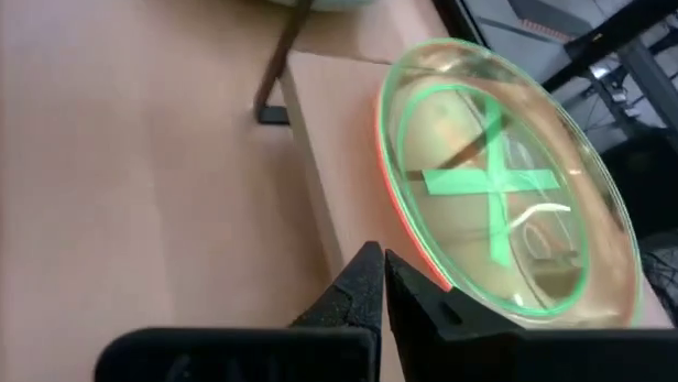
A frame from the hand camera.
What's the range from the camera to pixel (74, 244)? (Unit: centimeters) Round it. Tell me briefly.
Roughly 13 centimetres from the viewpoint.
Using depth, how far is pixel (100, 28) from pixel (173, 310)? (Unit: centimeters) Round it. Tell me briefly.
14 centimetres or so.
Distance of pixel (351, 73) from the lens? (Unit: centimeters) Round it. Tell me briefly.
17 centimetres from the camera.
Check if pixel (581, 151) is closer to camera than pixel (258, 227).
nope
Given pixel (173, 310) and pixel (100, 28), return the one closer to the camera. Tell me briefly.
pixel (173, 310)
